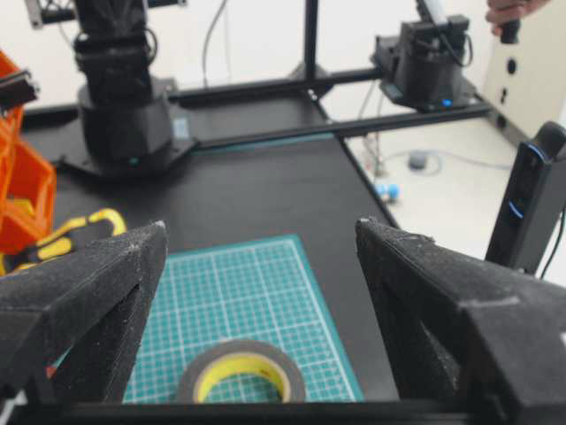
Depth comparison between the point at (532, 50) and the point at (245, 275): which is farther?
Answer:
point at (532, 50)
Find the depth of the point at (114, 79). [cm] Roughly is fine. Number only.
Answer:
76
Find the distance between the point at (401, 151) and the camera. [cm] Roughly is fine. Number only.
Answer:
227
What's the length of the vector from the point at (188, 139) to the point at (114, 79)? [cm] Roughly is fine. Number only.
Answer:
14
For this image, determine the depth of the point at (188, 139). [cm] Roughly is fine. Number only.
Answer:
83
